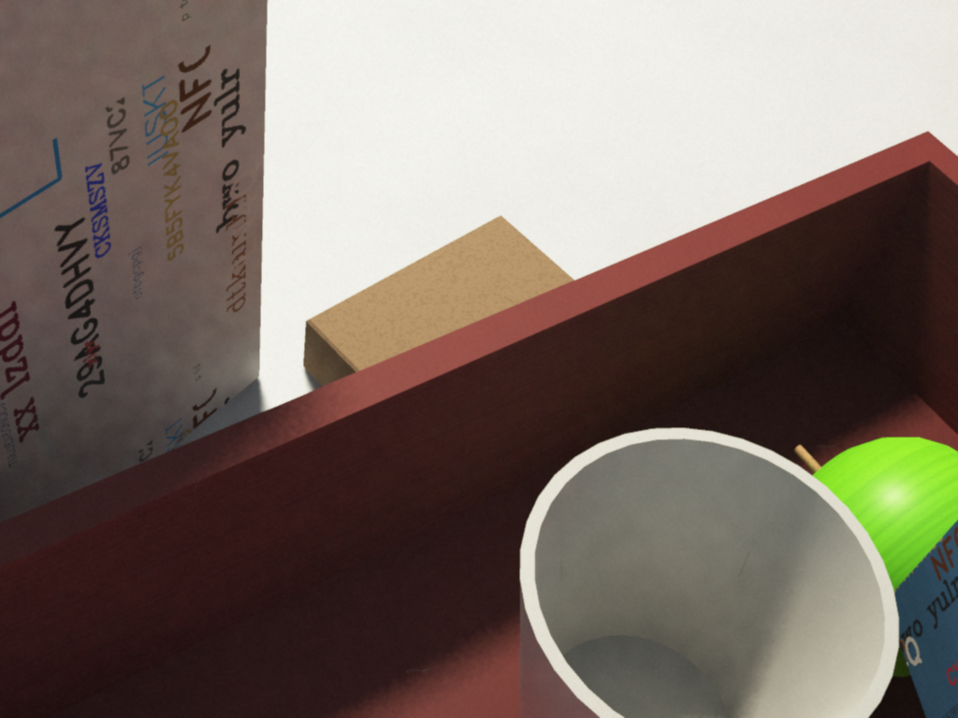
**Question:** Using depth, how far is the point at <366, 216> from the point at <756, 144>? Use inches.
**Answer:** 6.1 inches

**Question:** Which object has the greater depth, the point at <313, 524> or the point at <366, 216>?
**Answer:** The point at <366, 216>

**Question:** How far is the point at <482, 311> from me, looking through this camera? Use inches.
**Answer:** 15.7 inches

**Question:** Find how much deeper the point at <490, 209> is than the point at <801, 618> in this image. Use inches.
**Answer:** 5.7 inches

**Question:** Range to the point at <756, 144>? Use inches.
**Answer:** 19.8 inches

